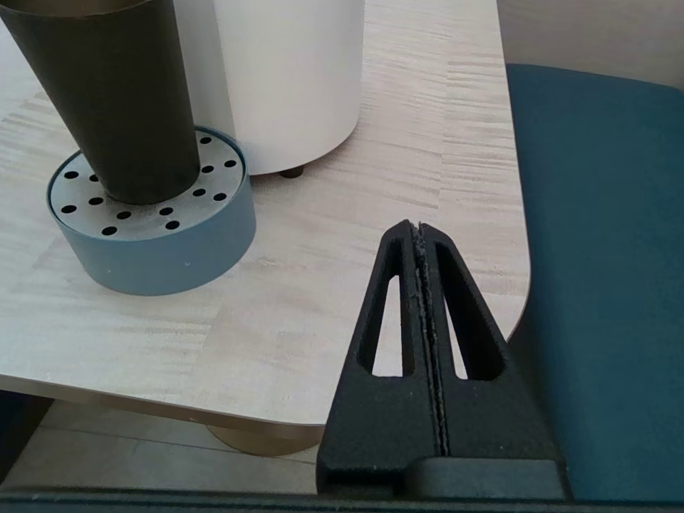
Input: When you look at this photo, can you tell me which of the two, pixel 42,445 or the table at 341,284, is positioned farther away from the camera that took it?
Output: pixel 42,445
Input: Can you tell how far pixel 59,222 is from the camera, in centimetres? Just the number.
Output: 26.6
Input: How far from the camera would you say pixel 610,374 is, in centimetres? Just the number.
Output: 55.3
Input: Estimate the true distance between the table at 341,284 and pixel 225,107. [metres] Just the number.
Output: 0.145
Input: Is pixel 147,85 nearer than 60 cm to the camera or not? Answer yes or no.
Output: yes
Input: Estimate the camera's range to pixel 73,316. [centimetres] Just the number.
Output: 28.1
